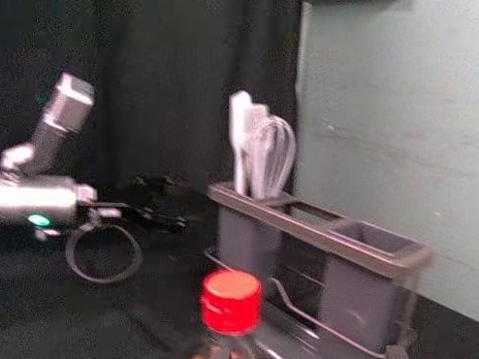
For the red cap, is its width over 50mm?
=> No.
